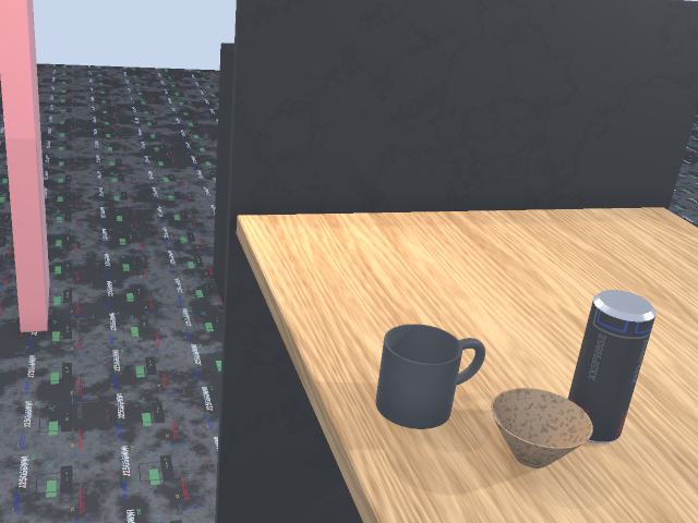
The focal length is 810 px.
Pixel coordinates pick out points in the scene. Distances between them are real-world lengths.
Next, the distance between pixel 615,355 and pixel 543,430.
About 0.093m.

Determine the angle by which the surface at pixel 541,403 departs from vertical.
About 32 deg.

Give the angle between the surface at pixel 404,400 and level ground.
About 90 deg.

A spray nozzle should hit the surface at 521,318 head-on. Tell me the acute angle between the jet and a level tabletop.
About 90 deg.

